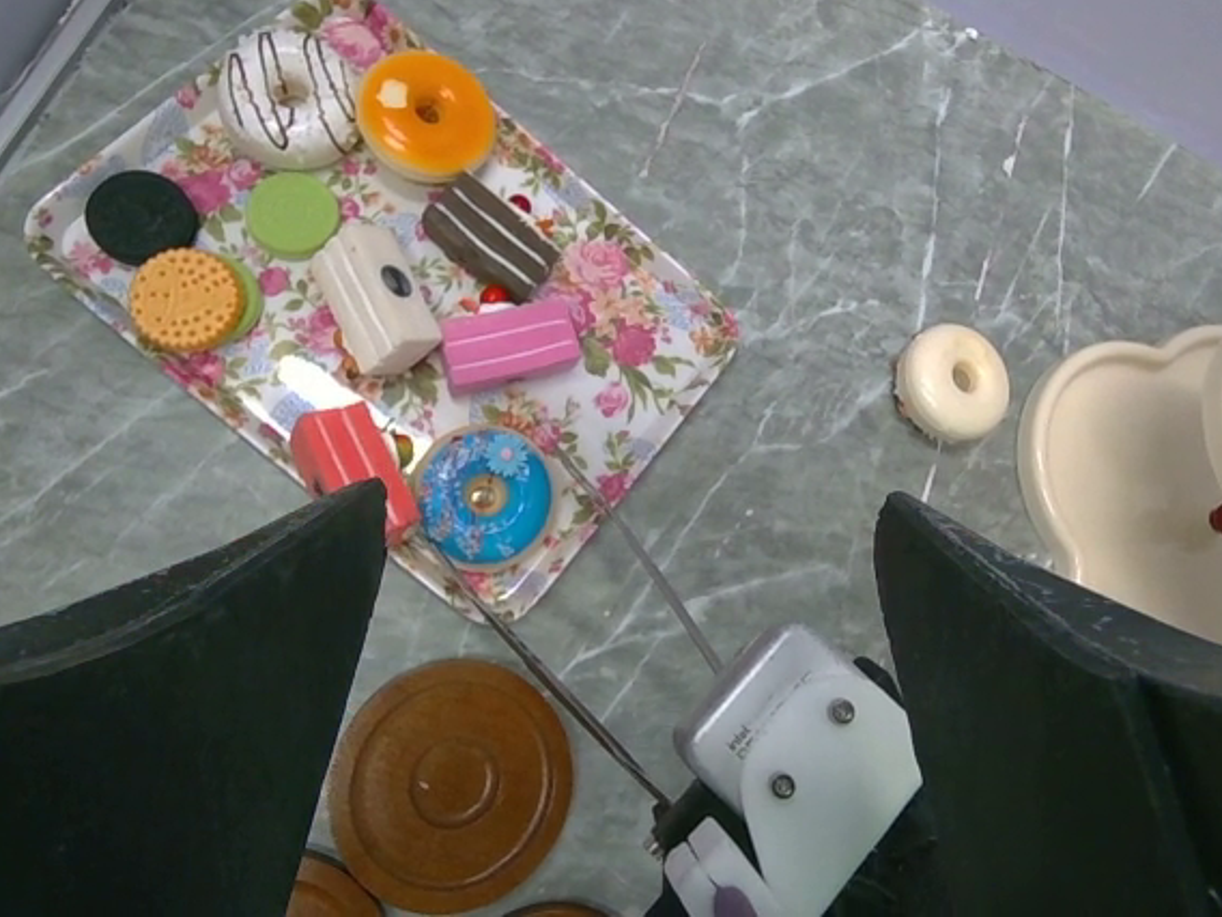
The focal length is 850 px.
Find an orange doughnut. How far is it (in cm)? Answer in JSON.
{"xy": [429, 119], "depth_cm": 43.9}
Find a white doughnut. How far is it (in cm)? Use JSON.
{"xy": [285, 93], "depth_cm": 41.2}
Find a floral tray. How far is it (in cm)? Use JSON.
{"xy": [657, 334], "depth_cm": 46.7}
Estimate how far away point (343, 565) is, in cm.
13.0
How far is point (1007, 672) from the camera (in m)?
0.090
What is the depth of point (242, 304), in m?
0.394
